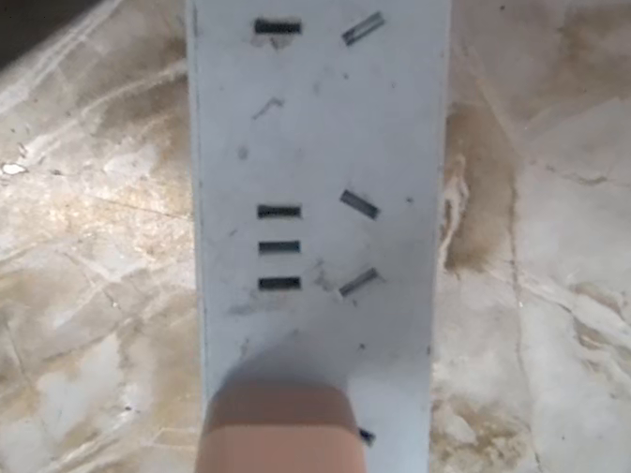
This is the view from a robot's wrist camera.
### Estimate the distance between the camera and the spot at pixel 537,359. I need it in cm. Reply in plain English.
Approximately 19.4cm.

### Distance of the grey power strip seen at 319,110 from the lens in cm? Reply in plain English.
About 9.7cm from the camera.

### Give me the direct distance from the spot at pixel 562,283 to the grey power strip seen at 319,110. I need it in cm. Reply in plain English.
approx 11.5cm

